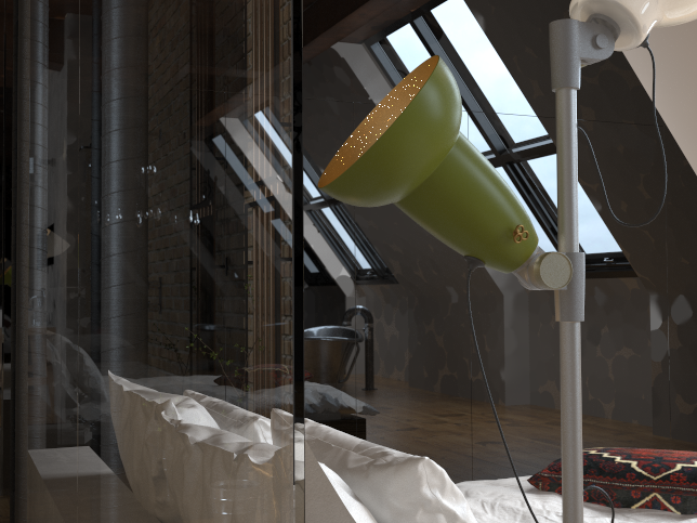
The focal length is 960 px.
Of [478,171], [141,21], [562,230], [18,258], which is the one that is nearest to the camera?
[478,171]

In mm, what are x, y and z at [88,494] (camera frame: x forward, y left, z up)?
(1912, 515, -460)

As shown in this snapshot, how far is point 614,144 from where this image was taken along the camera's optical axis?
5.48 metres

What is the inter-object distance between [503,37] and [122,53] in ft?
12.9

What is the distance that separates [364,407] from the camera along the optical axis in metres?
4.83

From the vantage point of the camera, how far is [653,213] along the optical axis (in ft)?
18.3

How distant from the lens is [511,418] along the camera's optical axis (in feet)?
16.9

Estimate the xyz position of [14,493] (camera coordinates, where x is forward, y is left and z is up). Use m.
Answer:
(4.02, 1.39, -0.96)

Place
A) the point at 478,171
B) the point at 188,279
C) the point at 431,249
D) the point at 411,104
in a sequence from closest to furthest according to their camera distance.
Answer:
the point at 411,104, the point at 478,171, the point at 188,279, the point at 431,249

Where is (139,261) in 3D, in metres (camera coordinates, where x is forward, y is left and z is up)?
(1.42, 0.31, 0.00)

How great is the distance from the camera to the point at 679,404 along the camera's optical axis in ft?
18.3

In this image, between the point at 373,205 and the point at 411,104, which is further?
the point at 373,205

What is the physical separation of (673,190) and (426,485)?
4551 mm

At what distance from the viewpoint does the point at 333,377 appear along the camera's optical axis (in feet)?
15.7

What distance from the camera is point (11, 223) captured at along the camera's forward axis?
13.8 ft

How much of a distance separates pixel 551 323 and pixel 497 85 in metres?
1.34

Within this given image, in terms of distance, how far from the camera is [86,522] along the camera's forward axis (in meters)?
1.94

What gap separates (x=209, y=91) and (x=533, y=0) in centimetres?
460

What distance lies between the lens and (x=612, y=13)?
105cm

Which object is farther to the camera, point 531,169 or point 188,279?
point 531,169

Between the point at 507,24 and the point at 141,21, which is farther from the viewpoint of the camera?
the point at 507,24

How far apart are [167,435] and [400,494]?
0.46 meters

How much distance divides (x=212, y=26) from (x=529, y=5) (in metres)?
4.56
